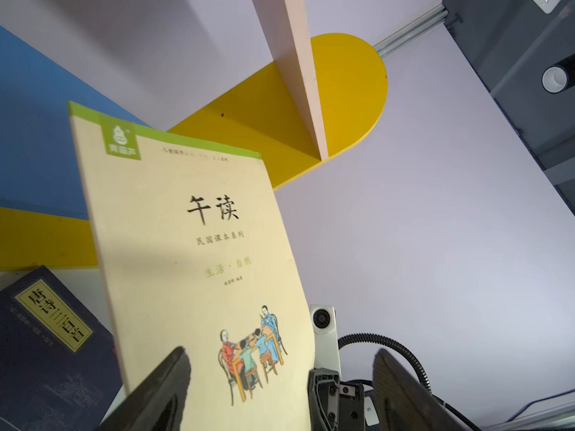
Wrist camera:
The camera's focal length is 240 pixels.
[request] To touch the cream book at column 203, row 289, would the camera have to travel farther than the navy book at column 28, row 364 is from it?
[reply] No.
[request] At a constant speed, which of the cream book at column 203, row 289 or the navy book at column 28, row 364 would the camera reach later if heading straight for it?
[reply] The navy book.
[request] Suppose two grippers wait at opposite side edges of the image. Which one, left or right, has the shorter reach to the navy book at column 28, row 364?
[reply] Left.
[request] Nudge the navy book at column 28, row 364 a little leftward in the picture: are the cream book at column 203, row 289 and the navy book at column 28, row 364 then further apart or closer together?
[reply] Further apart.
